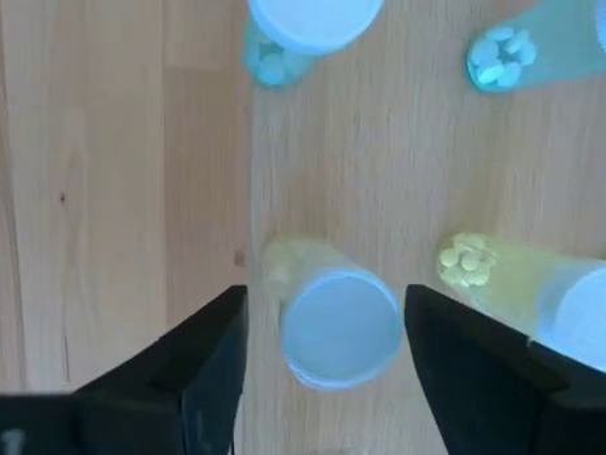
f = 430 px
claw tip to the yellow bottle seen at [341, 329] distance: 18 millimetres
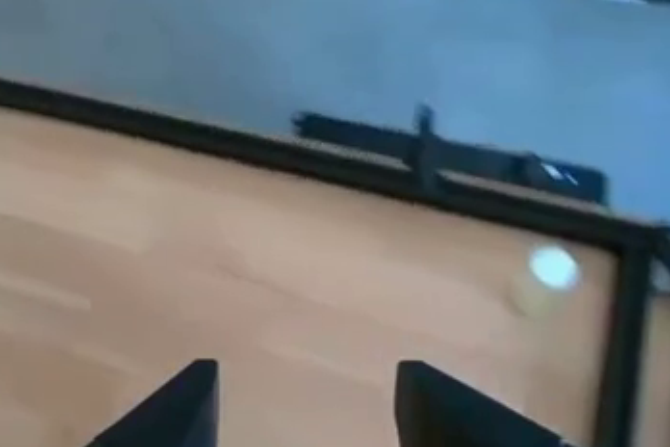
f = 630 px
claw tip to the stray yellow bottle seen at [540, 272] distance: 392 millimetres
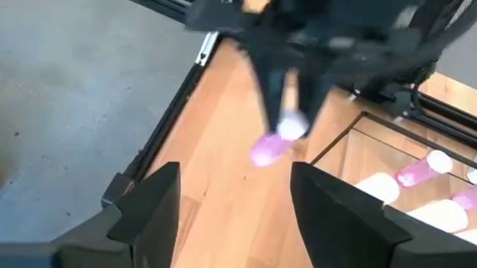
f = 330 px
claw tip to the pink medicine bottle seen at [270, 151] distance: 198 millimetres
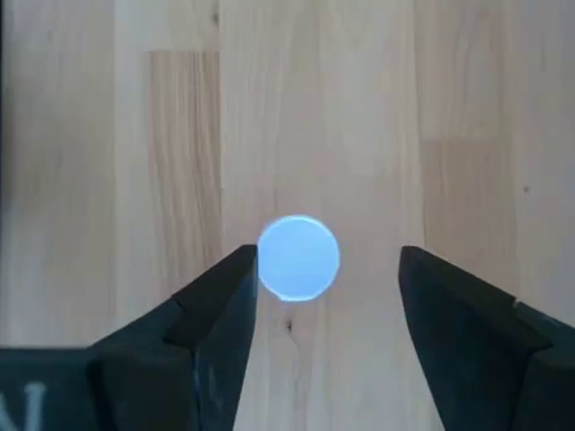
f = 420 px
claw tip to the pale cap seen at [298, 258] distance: 20 millimetres
